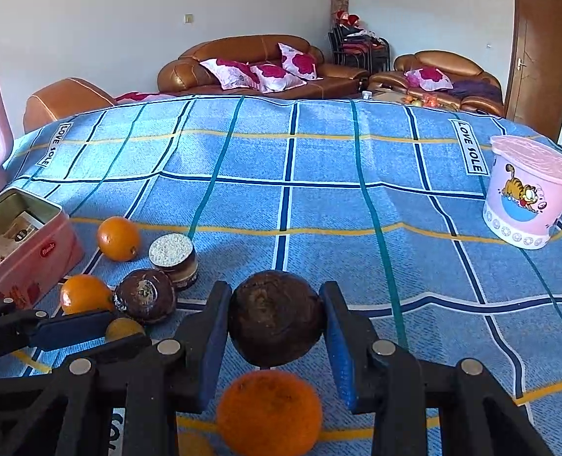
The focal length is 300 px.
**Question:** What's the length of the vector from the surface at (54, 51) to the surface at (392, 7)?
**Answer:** roughly 3.92 meters

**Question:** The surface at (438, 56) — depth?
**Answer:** roughly 2.81 meters

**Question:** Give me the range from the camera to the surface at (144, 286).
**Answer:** roughly 0.17 meters

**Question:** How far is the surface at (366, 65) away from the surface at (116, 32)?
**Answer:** roughly 2.85 meters

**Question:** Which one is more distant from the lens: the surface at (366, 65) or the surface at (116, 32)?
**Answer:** the surface at (366, 65)

